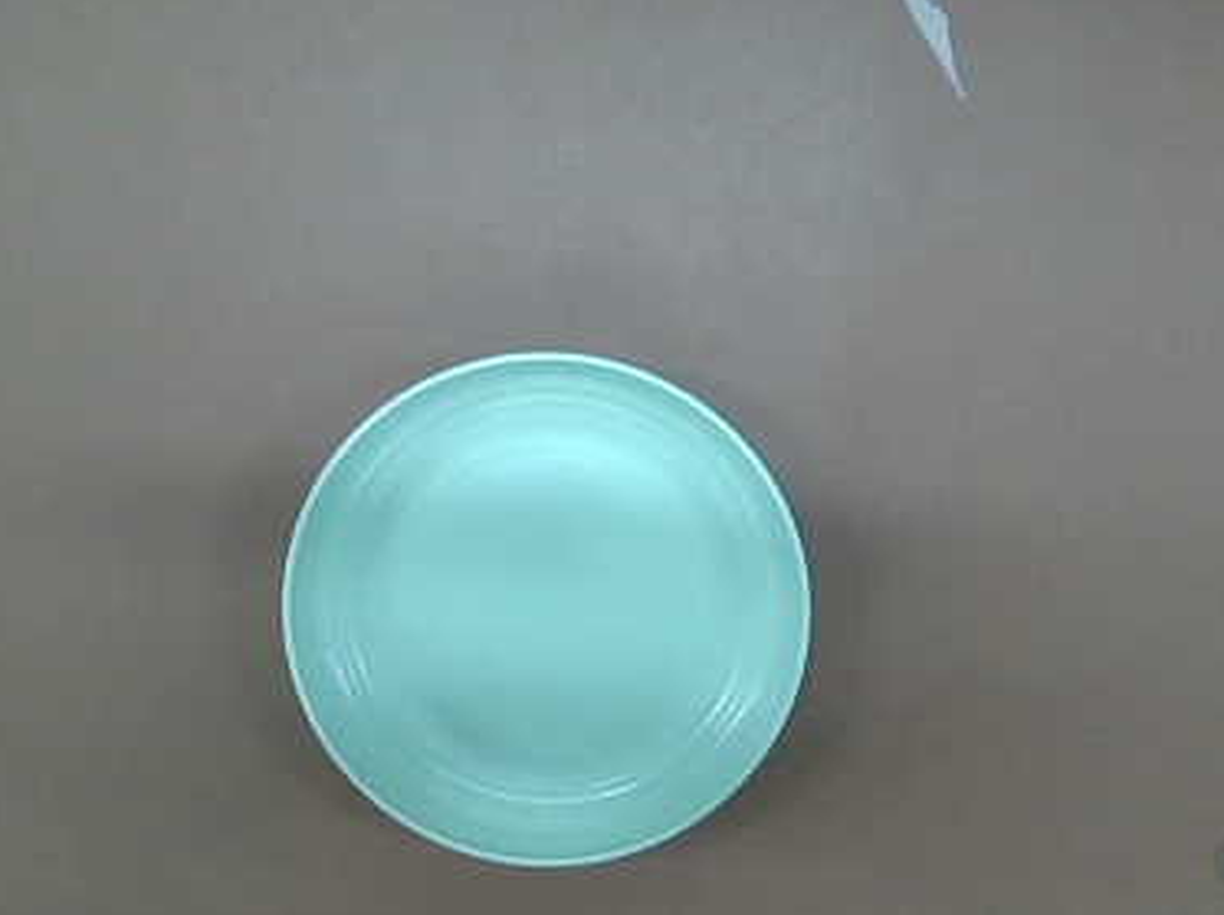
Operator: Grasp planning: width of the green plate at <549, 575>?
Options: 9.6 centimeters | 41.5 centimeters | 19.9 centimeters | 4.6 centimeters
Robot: 19.9 centimeters
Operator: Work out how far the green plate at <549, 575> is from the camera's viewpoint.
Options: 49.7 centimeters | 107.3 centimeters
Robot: 49.7 centimeters
